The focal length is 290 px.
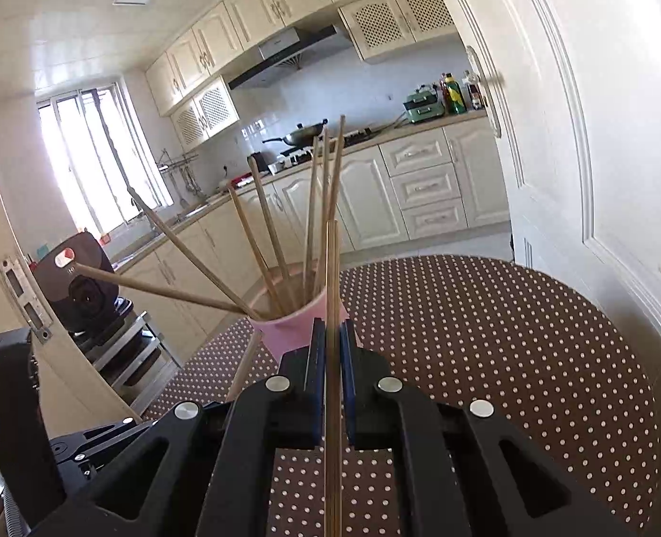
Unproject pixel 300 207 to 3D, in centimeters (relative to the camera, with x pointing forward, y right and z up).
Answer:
(202.2, -21.2, 42.7)

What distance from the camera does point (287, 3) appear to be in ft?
4.400

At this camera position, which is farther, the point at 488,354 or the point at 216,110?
the point at 216,110

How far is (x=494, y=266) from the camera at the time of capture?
334mm

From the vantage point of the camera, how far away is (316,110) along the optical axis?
6.814ft

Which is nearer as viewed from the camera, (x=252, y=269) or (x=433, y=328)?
(x=433, y=328)

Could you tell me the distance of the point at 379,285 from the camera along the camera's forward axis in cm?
41.0

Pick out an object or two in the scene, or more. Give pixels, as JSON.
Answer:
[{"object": "white door", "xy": [594, 134]}]

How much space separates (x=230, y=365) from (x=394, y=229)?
166.0cm

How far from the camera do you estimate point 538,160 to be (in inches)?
17.69

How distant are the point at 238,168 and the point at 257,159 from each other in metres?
0.326

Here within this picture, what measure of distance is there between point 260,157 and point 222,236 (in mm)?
842

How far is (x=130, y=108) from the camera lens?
1.826m

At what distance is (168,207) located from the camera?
219.0 centimetres

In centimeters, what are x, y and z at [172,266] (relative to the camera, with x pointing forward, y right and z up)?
(159.9, -95.0, 0.4)

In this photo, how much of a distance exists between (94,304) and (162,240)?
96.3cm

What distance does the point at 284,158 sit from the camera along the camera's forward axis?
212.9 cm

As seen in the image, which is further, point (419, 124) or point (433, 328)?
point (419, 124)
